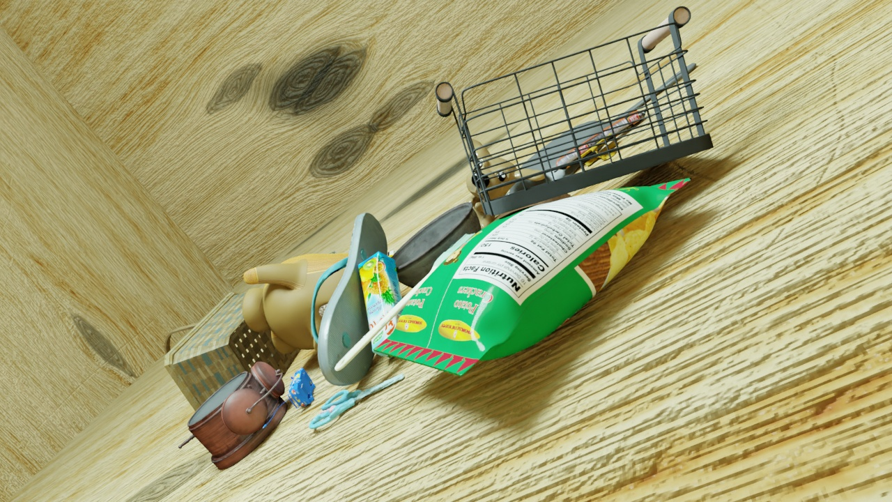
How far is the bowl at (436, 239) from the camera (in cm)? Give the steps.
Edge pixels: (397, 273), (473, 209)
Actual size across the line of sight ≈ 13.3 cm
Apparent size = √((473 − 397)² + (273 − 209)²) = 99 px
Focal length ≈ 640 px
Depth = focal length × actual size ÷ apparent size = 640 × 13.3 ÷ 99 = 86.0 cm
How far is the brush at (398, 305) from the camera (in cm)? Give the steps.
Edge pixels: (468, 234), (337, 370)
Actual size across the line of sight ≈ 21.2 cm
Apparent size = √((468 − 337)² + (370 − 234)²) = 189 px
Depth = focal length × actual size ÷ apparent size = 640 × 21.2 ÷ 189 = 71.8 cm
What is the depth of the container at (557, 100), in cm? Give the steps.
Edge pixels: (462, 142), (695, 68)
Actual size across the line of sight ≈ 24.3 cm
Apparent size = √((695 − 462)² + (142 − 68)²) = 244 px
Depth = focal length × actual size ÷ apparent size = 640 × 24.3 ÷ 244 = 63.7 cm
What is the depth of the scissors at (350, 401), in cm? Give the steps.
Edge pixels: (309, 428), (400, 374)
Actual size across the line of sight ≈ 11.6 cm
Apparent size = √((400 − 309)² + (428 − 374)²) = 106 px
Depth = focal length × actual size ÷ apparent size = 640 × 11.6 ÷ 106 = 70.0 cm
